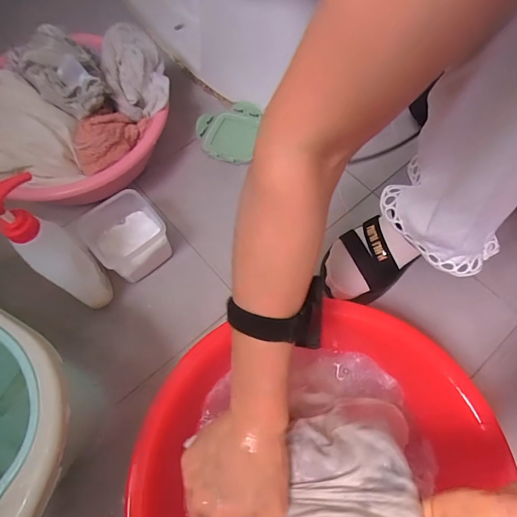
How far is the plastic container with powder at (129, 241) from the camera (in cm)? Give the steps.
Edge pixels: (100, 203), (153, 271)
True size ≈ 13.2 cm
Size in pixels = sqrt((153 - 100)^2 + (271 - 203)^2) = 86 px
Focal length ≈ 370 px
Distance from the camera = focal length * true size / size in pixels = 370 * 13.2 / 86 = 56.8 cm
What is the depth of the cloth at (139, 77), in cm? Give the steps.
Edge pixels: (116, 23), (151, 116)
True size ≈ 15.8 cm
Size in pixels = sqrt((151 - 116)^2 + (116 - 23)^2) = 99 px
Distance from the camera = focal length * true size / size in pixels = 370 * 15.8 / 99 = 59.1 cm
